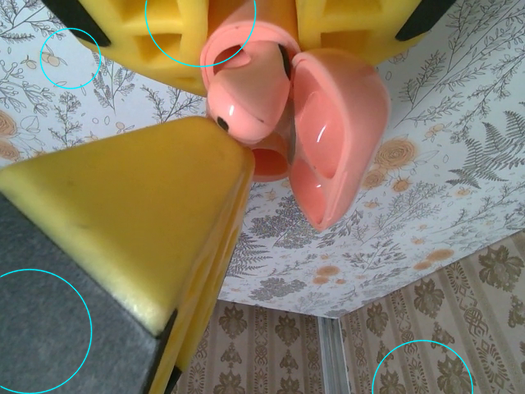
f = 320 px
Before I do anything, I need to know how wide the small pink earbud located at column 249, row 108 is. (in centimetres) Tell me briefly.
Something like 1.3cm.
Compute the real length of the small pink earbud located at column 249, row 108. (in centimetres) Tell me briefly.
I'd guess 2.0cm.
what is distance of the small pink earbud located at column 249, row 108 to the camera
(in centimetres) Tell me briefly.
Somewhere near 5.7cm.
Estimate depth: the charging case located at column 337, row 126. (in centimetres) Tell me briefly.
It's 5.7cm away.
